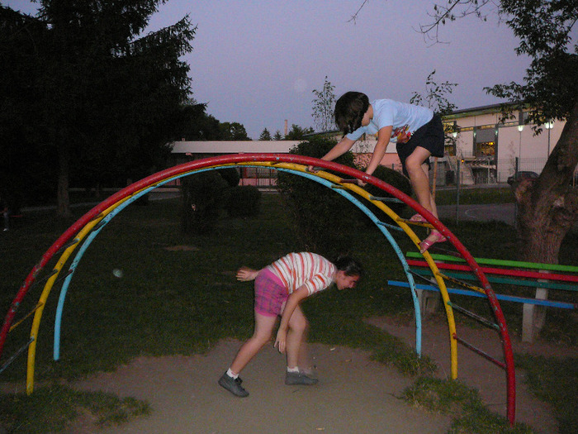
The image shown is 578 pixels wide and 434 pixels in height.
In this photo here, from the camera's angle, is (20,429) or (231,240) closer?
(20,429)

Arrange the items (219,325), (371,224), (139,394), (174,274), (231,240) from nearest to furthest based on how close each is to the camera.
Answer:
(139,394) → (219,325) → (174,274) → (231,240) → (371,224)

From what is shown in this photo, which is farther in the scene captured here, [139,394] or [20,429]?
[139,394]

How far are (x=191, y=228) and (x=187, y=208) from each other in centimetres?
66

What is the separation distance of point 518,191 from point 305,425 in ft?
17.5

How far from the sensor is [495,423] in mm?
3490

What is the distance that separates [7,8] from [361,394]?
18.8 meters

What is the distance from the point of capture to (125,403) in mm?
3779

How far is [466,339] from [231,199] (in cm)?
1451

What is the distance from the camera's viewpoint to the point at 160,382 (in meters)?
4.23

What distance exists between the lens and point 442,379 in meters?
4.27

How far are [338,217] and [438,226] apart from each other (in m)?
5.81

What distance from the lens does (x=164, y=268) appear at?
9383 mm

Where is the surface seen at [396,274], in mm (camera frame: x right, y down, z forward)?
(1927, 1019, 8820)

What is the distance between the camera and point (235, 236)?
1376cm

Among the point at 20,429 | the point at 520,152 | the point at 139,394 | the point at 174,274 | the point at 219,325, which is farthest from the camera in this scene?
the point at 520,152

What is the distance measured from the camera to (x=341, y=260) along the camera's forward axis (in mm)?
4004

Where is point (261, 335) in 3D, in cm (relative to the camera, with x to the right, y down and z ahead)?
(-21, 91, 380)

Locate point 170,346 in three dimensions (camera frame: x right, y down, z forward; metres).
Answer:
(-1.22, 1.33, 5.06)

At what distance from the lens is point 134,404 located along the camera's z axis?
3756 mm

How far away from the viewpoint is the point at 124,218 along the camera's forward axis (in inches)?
752

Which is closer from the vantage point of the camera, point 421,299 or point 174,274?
point 421,299

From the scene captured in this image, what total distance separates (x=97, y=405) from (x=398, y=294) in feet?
16.1
